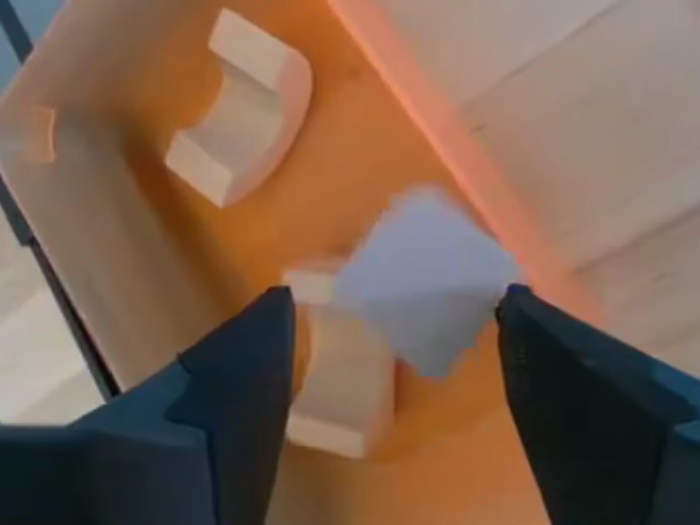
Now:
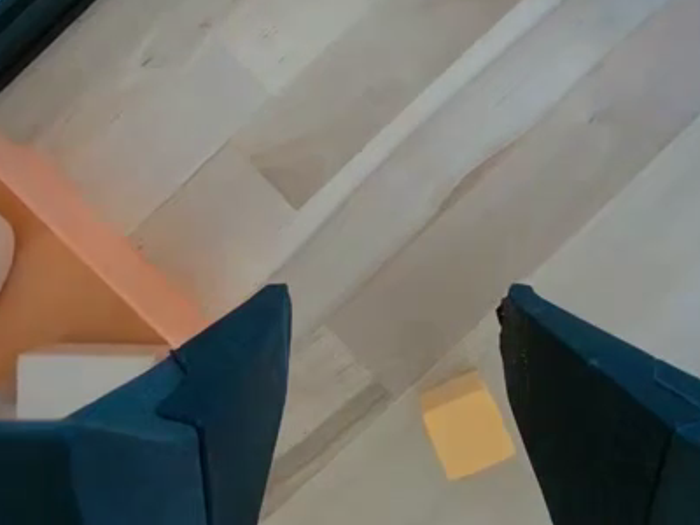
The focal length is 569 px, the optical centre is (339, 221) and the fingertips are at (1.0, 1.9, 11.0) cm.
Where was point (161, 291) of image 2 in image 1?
[506, 195]
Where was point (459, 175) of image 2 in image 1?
out of view
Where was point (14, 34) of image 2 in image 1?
out of view
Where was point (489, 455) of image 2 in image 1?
out of view
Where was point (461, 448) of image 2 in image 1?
out of view
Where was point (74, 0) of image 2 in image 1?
out of view
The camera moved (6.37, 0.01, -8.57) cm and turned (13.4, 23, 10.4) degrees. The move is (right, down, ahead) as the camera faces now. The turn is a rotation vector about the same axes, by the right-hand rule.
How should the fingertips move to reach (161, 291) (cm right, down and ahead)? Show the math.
In image 1: (506, 195)
Lens distortion: small
Without the rotation = (506, 195) rotated by (-13.4, -23, -10.4) degrees = (279, 320)
Disparity in x = 279 - 161 = 118 px
Pixels from centre = 279 - 339 = -60 px
Depth = (focal length * move right - pixels from centre * move ahead) / disparity = (569 * 6.37 - (-60) * (-8.57)) / 118 = (3624.53 - 514.2) / 118 = 3110.33 / 118 = 26.4 cm
Right of the camera = (x - centre x) * depth / focal length = (161 - 339) * 26.4 / 569 = -8.3 cm
Down from the camera = (y - centre y) * depth / focal length = (291 - 221) * 26.4 / 569 = 3.2 cm
From the fingertips = (right, down, depth) - fingertips = (-8.3, 3.2, 26.4) - (1.0, 1.9, 11.0) = (-9.3, 1.3, 15.4) cm
Would closing now pinch that exact spot? no
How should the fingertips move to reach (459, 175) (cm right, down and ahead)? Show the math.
In image 1: out of view, so can't triangulate
Depth ~ 26.7 cm
Right of the camera = (x - centre x) * depth / focal length = (459 - 339) * 26.7 / 569 = 5.6 cm
Down from the camera = (y - centre y) * depth / focal length = (175 - 221) * 26.7 / 569 = -2.2 cm
From the fingertips = (right, down, depth) - fingertips = (5.6, -2.2, 26.7) - (1.0, 1.9, 11.0) = (4.6, -4.1, 15.7) cm
Would closing now pinch that exact spot? no
